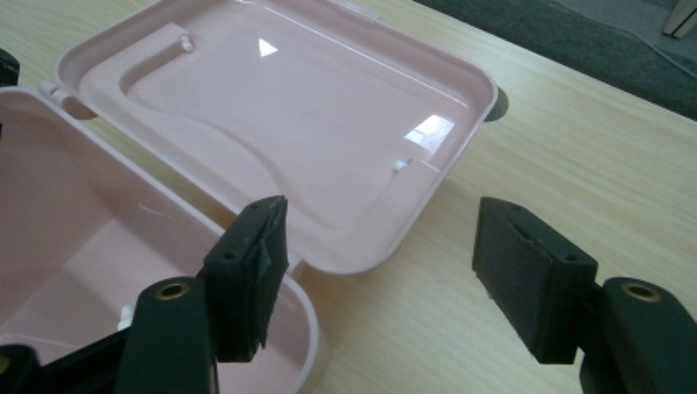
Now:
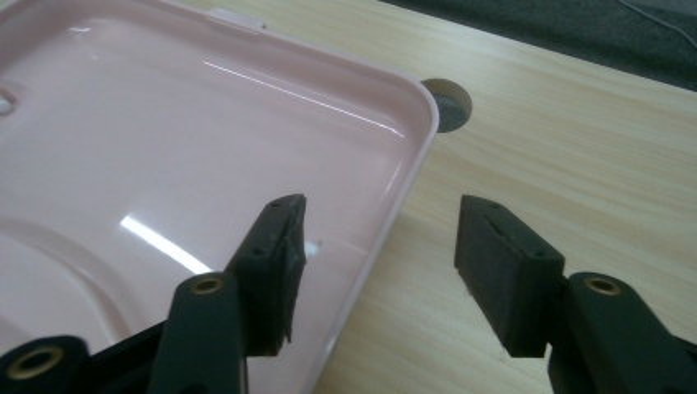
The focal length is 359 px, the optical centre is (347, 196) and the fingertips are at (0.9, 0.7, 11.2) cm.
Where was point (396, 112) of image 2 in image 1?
[466, 91]
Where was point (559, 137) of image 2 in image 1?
[575, 137]
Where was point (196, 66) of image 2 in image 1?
[321, 40]
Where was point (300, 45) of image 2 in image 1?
[403, 31]
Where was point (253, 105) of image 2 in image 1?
[359, 68]
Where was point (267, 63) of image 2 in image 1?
[374, 42]
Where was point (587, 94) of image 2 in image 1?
[602, 108]
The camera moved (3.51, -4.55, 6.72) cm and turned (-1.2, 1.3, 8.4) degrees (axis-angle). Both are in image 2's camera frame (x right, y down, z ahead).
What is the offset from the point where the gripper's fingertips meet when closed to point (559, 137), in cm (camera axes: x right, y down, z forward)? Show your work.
Same point in image 1: (575, 137)
Lens distortion: small
With the camera's turn undone = (575, 137) rotated by (1.2, -1.3, -8.4) degrees = (553, 98)
Disparity in y = 98 - 137 = -39 px
Pixels from centre = 98 - 196 = -98 px
Depth = (focal length * move down - pixels from centre * move ahead) / disparity = (359 * (-4.55) - (-98) * 6.72) / (-39) = (-1633.45 - (-658.56)) / (-39) = -974.89 / (-39) = 25.0 cm
Right of the camera ~ 15.0 cm
Down from the camera ~ -4.2 cm
From the fingertips = (right, down, depth) - fingertips = (15.0, -4.2, 25.0) - (0.9, 0.7, 11.2) = (14.1, -4.9, 13.8) cm
Between the fingers? no
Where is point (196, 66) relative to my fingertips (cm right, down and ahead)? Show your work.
Same point in image 1: (321, 40)
Lens distortion: small
With the camera's turn undone = (321, 40) rotated by (1.2, -1.3, -8.4) degrees = (289, 37)
Disparity in x = 289 - 196 = 93 px
Pixels from centre = 289 - 347 = -58 px
Depth = (focal length * move right - pixels from centre * move ahead) / disparity = (359 * 3.51 - (-58) * 6.72) / 93 = (1260.09 - (-389.76)) / 93 = 1649.85 / 93 = 17.7 cm
Right of the camera = (x - centre x) * depth / focal length = (196 - 347) * 17.7 / 359 = -7.4 cm
Down from the camera = (y - centre y) * depth / focal length = (66 - 196) * 17.7 / 359 = -6.4 cm
From the fingertips = (right, down, depth) - fingertips = (-7.4, -6.4, 17.7) - (0.9, 0.7, 11.2) = (-8.3, -7.1, 6.5) cm
Between the fingers? no
